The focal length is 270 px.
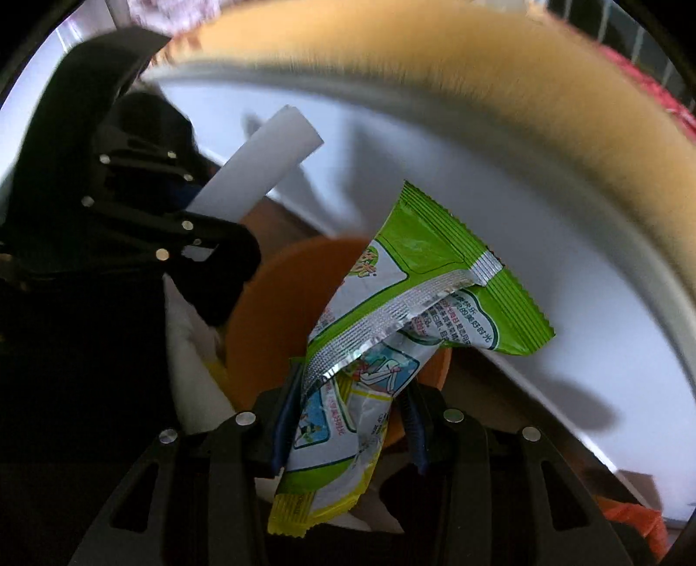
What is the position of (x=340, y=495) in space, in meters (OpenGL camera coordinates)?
(-0.004, -0.064, -0.072)

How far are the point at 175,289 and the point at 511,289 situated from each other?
37.3 cm

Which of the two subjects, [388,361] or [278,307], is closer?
[388,361]

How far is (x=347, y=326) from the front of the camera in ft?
0.281

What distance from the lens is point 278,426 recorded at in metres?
0.075

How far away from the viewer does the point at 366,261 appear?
0.313 ft

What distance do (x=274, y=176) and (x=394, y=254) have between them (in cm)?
10.4

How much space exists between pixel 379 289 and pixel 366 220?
13.57 inches

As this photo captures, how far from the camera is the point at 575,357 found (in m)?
0.256

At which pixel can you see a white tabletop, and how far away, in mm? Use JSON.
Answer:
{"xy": [544, 261], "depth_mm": 214}

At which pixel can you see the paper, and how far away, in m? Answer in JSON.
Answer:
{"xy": [257, 166], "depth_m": 0.140}

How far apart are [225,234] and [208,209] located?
0.076 feet

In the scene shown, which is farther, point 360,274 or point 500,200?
point 500,200

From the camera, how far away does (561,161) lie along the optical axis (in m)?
0.124

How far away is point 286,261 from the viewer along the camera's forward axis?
0.306 metres

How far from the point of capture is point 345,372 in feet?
0.292

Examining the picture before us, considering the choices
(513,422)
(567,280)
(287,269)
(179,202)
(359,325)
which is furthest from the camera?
(513,422)

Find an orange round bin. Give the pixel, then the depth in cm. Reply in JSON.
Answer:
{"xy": [278, 313], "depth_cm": 35.7}

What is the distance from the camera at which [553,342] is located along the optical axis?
277 millimetres

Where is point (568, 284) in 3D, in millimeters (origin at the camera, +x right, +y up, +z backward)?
(220, 17, -204)
